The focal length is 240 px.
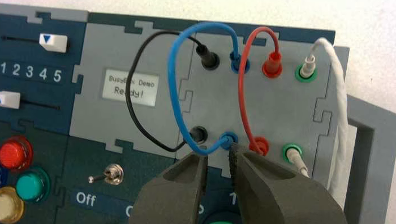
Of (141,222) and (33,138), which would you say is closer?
(141,222)

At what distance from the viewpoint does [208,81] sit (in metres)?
0.182

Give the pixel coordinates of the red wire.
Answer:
(242, 87)

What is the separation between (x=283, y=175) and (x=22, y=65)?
242 mm

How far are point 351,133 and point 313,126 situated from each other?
0.307ft

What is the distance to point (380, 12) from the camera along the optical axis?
0.750 feet

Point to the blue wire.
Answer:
[174, 82]

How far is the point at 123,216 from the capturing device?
0.196m

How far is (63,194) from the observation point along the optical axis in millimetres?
209

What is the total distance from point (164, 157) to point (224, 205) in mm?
58

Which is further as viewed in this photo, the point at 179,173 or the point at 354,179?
the point at 354,179

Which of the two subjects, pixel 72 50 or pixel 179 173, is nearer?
pixel 179 173

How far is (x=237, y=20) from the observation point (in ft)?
0.856

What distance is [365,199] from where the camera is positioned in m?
0.153

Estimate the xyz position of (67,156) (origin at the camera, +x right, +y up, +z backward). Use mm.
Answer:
(-112, -38, -209)

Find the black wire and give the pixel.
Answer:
(128,93)

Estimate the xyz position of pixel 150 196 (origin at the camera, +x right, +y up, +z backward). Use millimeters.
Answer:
(-15, -27, -77)

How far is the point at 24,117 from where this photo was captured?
21.9 centimetres

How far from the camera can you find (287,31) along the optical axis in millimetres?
169

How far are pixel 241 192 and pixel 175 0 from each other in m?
0.237
